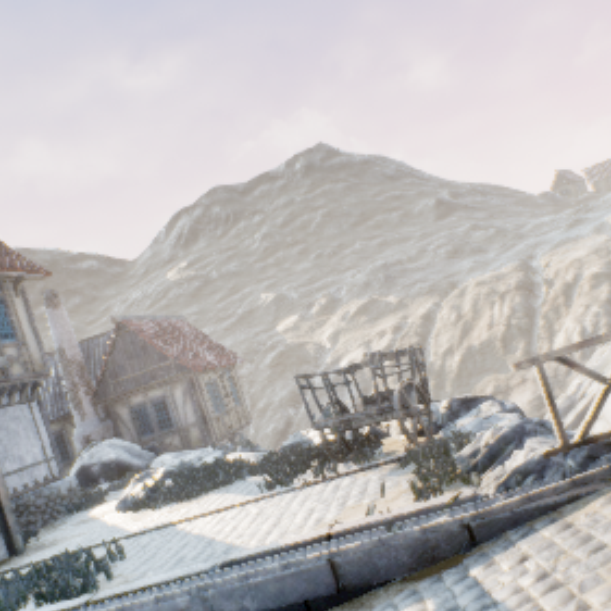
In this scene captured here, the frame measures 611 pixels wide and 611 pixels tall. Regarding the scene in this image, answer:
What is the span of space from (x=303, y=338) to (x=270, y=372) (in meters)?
8.84

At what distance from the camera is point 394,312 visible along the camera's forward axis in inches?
2858

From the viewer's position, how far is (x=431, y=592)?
6.25 m

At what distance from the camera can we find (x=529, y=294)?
198 ft

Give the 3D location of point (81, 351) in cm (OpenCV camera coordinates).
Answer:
(-1009, 219, 3059)

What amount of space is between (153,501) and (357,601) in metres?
8.75

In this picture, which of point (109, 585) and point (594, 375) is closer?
point (594, 375)

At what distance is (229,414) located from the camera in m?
30.1

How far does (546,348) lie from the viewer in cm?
5139

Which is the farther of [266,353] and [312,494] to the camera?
[266,353]

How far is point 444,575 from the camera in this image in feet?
21.3

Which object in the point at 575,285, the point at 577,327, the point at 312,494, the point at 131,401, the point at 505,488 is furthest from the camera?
the point at 575,285

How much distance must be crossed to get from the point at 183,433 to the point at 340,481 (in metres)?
17.1

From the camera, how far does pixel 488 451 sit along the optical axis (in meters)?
8.89

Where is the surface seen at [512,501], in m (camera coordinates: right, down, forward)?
(2.01, 1.96, 6.82)

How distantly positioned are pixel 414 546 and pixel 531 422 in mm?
2883

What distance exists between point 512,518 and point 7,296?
651 inches

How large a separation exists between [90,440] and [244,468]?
45.4ft

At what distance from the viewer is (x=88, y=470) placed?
23.1 m

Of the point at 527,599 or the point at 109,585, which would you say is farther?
the point at 109,585

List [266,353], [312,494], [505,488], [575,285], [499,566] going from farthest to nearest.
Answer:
[266,353] > [575,285] > [312,494] > [505,488] > [499,566]

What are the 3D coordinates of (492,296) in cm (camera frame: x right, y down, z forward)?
(1622, -38, 6221)

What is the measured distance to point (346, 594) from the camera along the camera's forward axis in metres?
7.06
